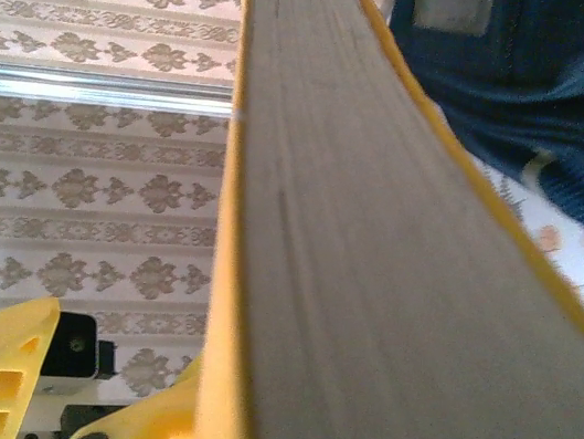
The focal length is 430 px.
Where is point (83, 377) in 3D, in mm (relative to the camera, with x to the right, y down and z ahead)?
(-117, 89, 239)

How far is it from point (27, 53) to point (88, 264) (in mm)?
351

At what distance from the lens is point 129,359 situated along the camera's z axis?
0.636m

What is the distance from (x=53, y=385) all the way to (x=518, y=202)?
323 millimetres

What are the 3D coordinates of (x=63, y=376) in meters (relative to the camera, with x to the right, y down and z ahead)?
(-0.125, 0.086, 0.232)

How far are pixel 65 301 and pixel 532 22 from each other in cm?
67.0

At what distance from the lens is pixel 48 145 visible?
0.698 metres

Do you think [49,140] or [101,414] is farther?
[49,140]

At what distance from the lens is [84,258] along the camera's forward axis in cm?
66.2

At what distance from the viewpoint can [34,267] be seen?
2.104 feet

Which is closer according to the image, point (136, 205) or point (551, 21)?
point (551, 21)

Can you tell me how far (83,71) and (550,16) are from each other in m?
0.730

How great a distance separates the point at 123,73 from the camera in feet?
2.371

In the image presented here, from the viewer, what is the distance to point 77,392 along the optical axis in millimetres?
244

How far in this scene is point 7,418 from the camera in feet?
0.475

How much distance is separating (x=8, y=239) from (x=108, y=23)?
0.358 m

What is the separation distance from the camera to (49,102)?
0.719m

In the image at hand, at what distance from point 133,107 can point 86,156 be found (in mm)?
118

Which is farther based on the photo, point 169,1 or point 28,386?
point 169,1

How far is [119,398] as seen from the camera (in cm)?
61.8

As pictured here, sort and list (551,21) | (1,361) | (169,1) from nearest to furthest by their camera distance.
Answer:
(1,361), (551,21), (169,1)

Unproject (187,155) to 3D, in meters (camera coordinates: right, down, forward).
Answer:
(-0.183, -0.112, 0.748)

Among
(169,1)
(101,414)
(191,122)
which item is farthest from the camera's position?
(191,122)
